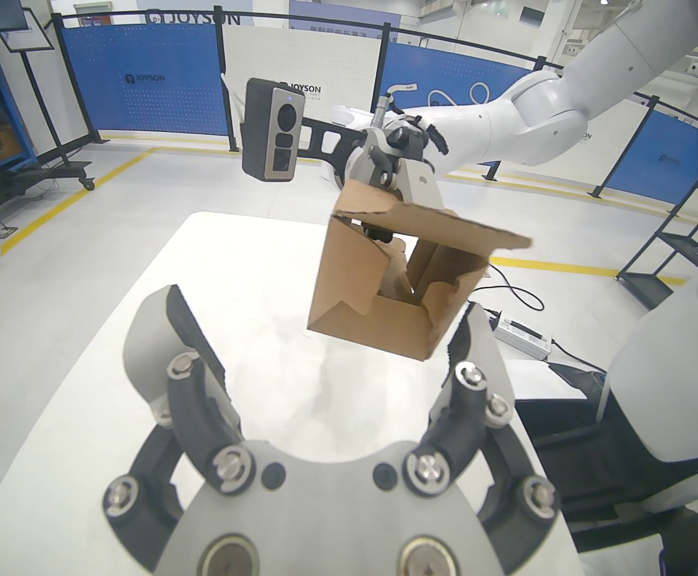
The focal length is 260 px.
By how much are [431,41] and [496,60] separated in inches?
26.56

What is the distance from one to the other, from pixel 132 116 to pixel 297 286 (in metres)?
3.500

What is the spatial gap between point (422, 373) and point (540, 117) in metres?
0.385

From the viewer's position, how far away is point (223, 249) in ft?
1.741

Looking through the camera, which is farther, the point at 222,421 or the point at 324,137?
the point at 324,137

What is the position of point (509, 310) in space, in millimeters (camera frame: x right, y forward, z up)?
(970, 1412, -96)

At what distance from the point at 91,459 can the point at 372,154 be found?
15.48 inches

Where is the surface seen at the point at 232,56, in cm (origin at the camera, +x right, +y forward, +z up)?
(-93.4, 226.9, 217.6)

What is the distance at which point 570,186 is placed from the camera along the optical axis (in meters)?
3.095

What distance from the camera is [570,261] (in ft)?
6.156

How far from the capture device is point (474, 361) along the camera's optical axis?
8.8 cm

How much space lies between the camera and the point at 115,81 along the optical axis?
7.722 feet

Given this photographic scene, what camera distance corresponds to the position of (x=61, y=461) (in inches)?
9.43

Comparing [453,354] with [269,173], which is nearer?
[453,354]

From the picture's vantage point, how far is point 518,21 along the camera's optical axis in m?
3.120

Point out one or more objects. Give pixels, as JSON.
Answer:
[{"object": "carton", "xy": [381, 283]}]

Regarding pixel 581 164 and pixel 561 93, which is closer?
pixel 561 93

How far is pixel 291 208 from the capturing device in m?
2.003
